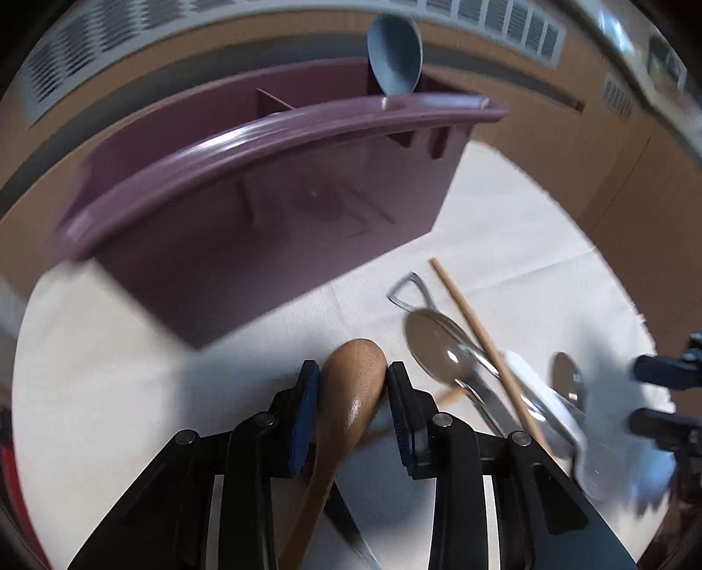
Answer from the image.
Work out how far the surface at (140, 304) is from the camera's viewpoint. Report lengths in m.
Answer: 0.08 meters
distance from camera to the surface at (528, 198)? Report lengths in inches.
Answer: 9 inches
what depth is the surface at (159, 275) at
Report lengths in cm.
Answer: 7 centimeters
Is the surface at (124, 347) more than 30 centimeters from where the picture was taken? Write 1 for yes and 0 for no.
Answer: 0
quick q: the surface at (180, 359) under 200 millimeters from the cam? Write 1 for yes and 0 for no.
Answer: 1
